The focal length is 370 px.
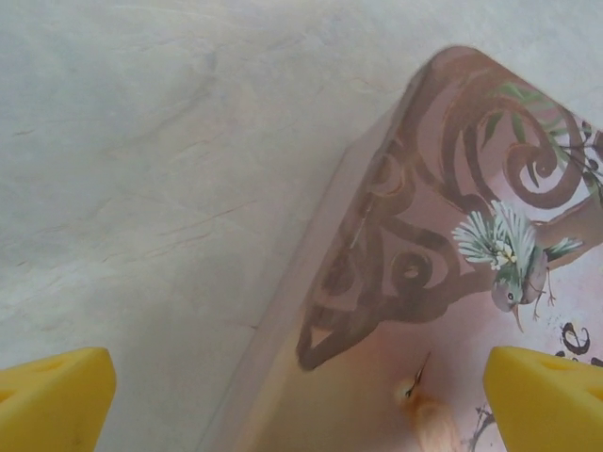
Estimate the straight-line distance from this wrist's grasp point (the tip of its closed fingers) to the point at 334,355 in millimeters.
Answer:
9

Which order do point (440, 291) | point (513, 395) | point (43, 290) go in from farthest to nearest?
point (43, 290) → point (440, 291) → point (513, 395)

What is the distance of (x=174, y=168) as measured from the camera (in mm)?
176

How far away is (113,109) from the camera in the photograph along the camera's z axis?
17.3 centimetres

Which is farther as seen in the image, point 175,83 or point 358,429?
point 175,83

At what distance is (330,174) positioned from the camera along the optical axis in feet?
0.631

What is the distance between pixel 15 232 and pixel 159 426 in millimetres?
104

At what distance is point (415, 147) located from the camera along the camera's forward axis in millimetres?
107

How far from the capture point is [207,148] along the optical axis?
18.0 centimetres

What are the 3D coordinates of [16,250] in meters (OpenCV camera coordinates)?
(-0.120, 0.010, 0.156)

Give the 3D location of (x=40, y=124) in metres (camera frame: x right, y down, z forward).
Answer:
(-0.115, -0.046, 0.165)

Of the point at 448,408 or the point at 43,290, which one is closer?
the point at 448,408

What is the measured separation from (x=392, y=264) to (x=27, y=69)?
0.182 m

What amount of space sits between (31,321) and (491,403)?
0.172m

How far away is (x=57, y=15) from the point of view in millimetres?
172

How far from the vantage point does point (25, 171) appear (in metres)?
0.161

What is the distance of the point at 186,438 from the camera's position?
161 mm

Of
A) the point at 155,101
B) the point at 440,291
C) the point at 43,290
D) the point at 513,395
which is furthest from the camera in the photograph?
the point at 155,101

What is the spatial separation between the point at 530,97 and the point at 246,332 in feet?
0.479

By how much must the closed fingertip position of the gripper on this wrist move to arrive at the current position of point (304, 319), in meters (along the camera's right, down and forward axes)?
(0.001, -0.012, 0.001)

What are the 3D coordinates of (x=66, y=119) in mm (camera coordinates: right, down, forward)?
(-105, -49, 168)

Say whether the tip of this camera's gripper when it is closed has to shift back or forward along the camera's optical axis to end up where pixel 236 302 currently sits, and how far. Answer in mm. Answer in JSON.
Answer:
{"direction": "forward", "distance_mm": 81}

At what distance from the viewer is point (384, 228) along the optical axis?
101mm

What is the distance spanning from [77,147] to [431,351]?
0.167 meters

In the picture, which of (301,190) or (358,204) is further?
(301,190)

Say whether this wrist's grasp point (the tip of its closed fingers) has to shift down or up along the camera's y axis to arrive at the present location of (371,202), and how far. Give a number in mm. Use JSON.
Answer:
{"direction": "up", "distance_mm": 42}

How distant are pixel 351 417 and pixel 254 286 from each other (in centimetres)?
9.2
